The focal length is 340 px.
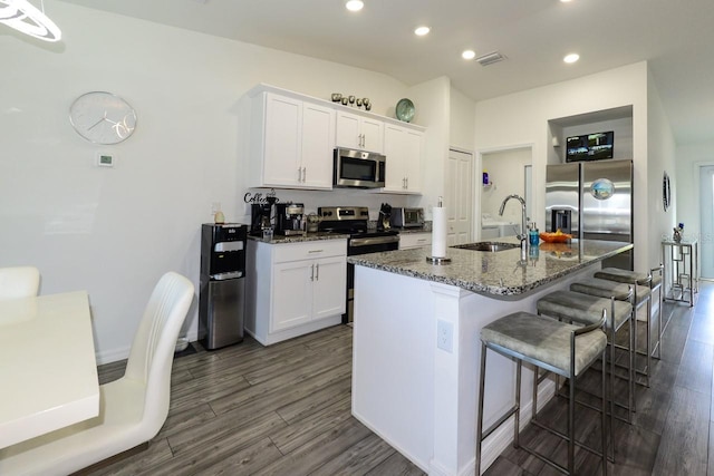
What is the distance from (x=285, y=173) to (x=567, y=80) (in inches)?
146

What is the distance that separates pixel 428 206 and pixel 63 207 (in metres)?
3.82

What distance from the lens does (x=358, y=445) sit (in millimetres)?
1774

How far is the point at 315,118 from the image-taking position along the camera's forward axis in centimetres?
348

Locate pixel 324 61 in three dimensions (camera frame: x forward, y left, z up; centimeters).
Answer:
(390, 38, 202)

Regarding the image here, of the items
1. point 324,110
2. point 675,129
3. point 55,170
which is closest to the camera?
point 55,170

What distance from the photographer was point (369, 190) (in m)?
4.21

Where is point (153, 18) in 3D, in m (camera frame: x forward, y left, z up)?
(2.78, 1.66, 1.80)

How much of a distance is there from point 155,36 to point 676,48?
4878 millimetres

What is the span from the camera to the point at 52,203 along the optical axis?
2.48m

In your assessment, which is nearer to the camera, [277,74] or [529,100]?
[277,74]

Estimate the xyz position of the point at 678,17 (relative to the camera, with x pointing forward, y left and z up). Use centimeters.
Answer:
(287, -271, 186)

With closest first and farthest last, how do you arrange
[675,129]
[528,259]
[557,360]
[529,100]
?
[557,360] → [528,259] → [529,100] → [675,129]

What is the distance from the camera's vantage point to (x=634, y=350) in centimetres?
218

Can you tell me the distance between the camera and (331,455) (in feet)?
5.58

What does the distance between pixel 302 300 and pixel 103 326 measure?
1.59 meters

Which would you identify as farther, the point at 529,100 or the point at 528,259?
the point at 529,100

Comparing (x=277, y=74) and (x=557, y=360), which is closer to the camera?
(x=557, y=360)

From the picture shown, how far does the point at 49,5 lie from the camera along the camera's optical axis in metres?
2.43

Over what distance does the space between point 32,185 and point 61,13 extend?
1265mm

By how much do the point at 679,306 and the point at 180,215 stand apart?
5.98 m

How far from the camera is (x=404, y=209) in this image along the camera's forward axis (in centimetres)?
441

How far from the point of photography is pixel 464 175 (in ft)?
16.5
